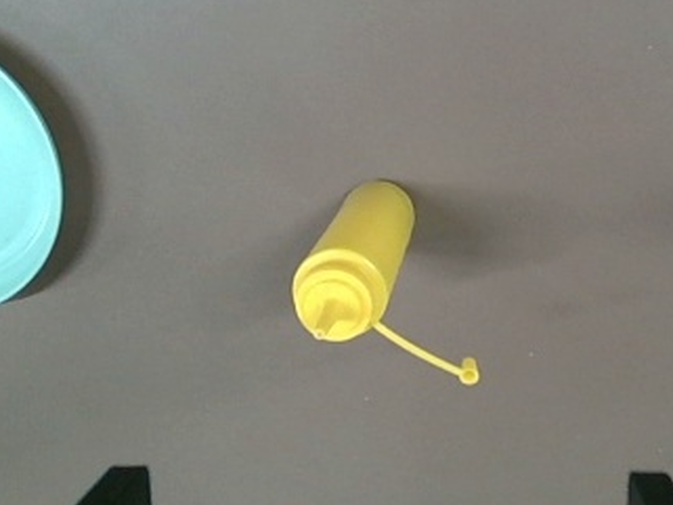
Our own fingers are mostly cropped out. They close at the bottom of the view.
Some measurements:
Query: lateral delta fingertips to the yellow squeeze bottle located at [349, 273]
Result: Left: 3.7cm
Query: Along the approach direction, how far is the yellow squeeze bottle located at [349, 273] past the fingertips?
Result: Around 23.9cm
